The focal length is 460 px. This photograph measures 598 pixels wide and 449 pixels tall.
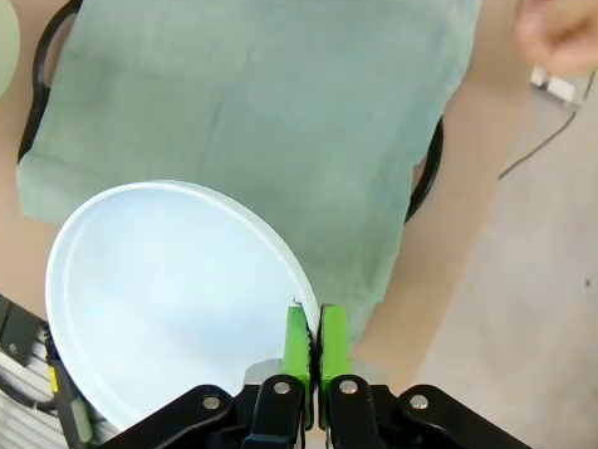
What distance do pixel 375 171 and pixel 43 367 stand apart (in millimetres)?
588

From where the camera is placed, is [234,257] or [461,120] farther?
[461,120]

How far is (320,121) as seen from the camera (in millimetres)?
417

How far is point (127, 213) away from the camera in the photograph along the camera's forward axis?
0.17 metres

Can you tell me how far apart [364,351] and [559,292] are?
1196 mm

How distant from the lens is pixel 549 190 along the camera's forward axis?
4.277 ft

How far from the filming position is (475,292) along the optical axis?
134.6cm

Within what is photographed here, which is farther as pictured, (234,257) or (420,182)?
(420,182)

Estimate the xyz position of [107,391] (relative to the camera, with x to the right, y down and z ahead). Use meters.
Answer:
(-0.092, 0.080, 0.196)

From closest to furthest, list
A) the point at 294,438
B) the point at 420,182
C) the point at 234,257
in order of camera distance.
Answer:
the point at 294,438
the point at 234,257
the point at 420,182

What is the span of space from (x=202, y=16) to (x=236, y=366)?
353 mm

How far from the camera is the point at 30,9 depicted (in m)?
0.43

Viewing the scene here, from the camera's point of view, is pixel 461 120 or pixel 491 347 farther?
pixel 491 347

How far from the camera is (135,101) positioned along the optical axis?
0.42 metres

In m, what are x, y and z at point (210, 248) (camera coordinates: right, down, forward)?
(-0.034, 0.009, 0.173)

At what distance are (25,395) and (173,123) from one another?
0.55m

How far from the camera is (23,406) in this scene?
0.64 m

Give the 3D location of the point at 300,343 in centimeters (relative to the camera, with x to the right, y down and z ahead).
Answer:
(0.0, 3.5, 13.1)

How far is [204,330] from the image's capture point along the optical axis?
0.627 feet

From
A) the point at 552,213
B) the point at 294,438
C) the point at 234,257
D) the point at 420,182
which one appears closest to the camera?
the point at 294,438

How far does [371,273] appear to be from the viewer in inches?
16.24

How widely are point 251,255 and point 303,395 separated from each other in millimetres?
72

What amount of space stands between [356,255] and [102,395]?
275 millimetres
